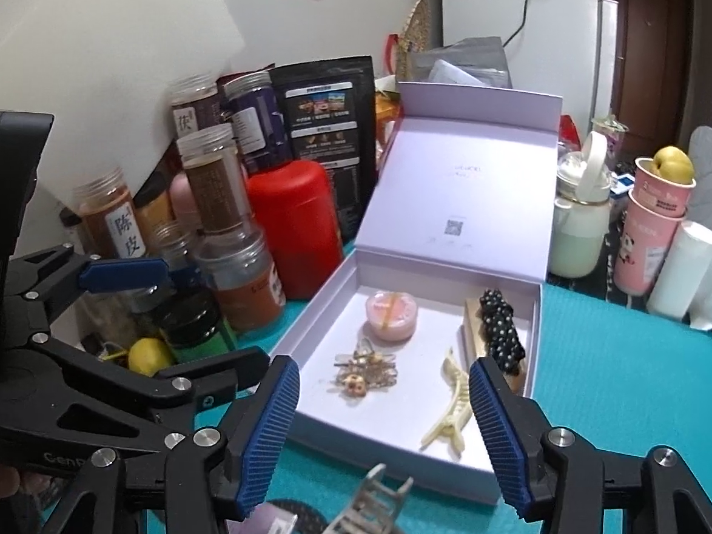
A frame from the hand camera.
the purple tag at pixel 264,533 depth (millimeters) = 215
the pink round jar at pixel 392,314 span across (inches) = 2.0
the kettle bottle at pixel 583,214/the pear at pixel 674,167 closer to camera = pear
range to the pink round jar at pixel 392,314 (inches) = 14.9
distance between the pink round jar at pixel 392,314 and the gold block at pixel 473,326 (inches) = 3.3
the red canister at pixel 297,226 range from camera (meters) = 0.402
